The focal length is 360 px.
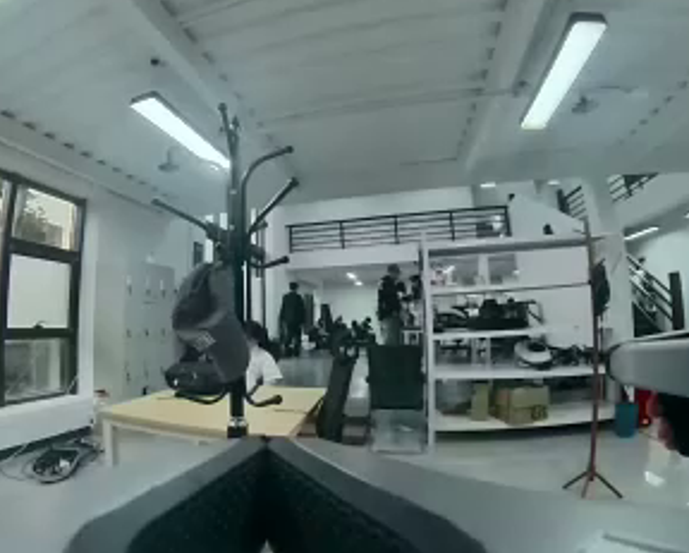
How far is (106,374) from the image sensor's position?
121.25 inches

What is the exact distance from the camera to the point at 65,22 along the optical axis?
135.4 cm

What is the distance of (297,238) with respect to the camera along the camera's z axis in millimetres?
6778

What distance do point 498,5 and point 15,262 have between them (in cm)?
425.1

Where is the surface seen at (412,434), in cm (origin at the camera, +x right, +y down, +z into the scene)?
(71.1, 155.9, 349.2)

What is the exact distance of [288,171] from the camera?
3.738m

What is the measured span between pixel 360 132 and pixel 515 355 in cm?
271.8

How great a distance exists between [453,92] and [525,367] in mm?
2597

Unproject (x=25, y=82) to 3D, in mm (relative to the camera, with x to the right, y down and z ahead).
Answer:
(-2163, -1389, 1697)

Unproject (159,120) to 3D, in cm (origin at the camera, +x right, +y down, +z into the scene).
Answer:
(-115.3, -101.2, 198.1)

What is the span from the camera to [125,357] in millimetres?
3096

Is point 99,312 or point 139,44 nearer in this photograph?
point 139,44

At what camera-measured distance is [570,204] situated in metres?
6.555

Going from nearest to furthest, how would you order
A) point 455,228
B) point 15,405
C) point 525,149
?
1. point 15,405
2. point 525,149
3. point 455,228

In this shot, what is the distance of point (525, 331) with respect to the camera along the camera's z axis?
343.5 centimetres

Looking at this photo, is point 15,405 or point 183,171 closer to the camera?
point 15,405

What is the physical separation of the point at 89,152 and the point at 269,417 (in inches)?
123.68

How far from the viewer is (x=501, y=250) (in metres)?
3.671

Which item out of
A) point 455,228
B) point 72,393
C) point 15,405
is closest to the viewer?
point 15,405

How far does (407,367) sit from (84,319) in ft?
10.743

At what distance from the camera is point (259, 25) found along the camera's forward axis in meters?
1.763

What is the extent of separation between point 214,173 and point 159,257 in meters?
1.410

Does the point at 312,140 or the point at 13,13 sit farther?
the point at 312,140
